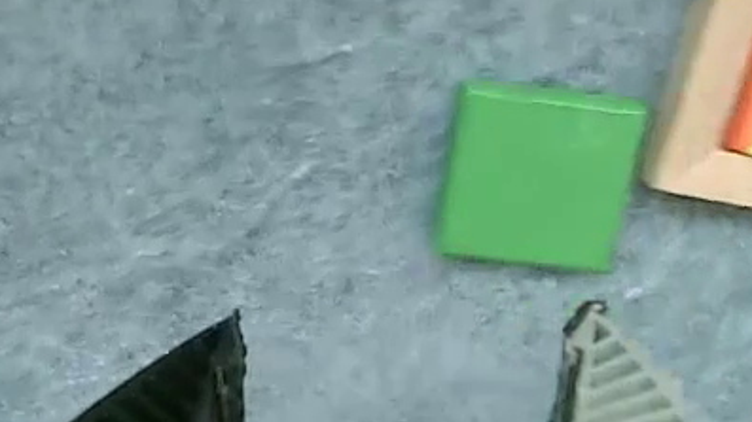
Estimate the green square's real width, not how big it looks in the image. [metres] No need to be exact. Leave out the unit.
0.04
